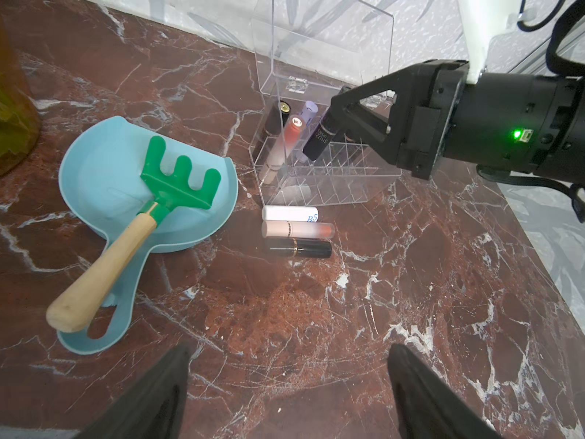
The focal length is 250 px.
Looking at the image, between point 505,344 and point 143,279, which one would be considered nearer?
point 143,279

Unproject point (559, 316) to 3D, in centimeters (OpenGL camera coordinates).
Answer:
(52.8, -18.0, -49.8)

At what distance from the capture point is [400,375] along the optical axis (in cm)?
8.5

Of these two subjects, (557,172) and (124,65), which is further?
(124,65)

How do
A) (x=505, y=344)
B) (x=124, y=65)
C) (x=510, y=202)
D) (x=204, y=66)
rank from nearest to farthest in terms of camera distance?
(x=124, y=65) → (x=204, y=66) → (x=505, y=344) → (x=510, y=202)

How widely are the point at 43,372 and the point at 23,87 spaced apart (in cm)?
21.9

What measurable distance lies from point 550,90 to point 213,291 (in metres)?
0.276

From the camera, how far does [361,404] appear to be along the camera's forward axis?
0.820 ft

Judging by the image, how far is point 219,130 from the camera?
0.314m

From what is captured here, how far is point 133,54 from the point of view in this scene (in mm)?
303

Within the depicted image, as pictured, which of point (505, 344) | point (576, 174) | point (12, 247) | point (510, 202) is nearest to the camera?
point (576, 174)

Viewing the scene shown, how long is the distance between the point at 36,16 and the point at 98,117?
142mm

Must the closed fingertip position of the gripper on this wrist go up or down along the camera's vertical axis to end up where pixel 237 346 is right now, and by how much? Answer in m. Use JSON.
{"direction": "down", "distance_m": 0.057}

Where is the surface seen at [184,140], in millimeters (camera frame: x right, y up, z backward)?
(-127, 86, -285)

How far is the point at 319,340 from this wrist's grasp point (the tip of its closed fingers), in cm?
17.9

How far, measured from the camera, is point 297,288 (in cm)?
27.1

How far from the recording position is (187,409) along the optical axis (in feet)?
0.616

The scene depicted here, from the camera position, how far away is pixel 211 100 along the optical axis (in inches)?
12.93

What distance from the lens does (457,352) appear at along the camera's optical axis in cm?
33.6

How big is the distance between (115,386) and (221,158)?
0.721 feet

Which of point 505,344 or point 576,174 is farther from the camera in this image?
point 505,344

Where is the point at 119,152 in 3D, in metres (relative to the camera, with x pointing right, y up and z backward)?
(-0.174, 0.063, -0.242)

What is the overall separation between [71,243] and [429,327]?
0.404 meters

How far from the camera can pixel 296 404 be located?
22.4cm

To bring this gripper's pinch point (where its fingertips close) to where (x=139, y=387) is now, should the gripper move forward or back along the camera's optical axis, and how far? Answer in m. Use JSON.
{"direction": "back", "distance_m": 0.025}

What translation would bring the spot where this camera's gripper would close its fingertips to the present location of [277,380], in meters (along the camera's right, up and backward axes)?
(-0.012, -0.087, -0.130)

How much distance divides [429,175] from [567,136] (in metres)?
0.070
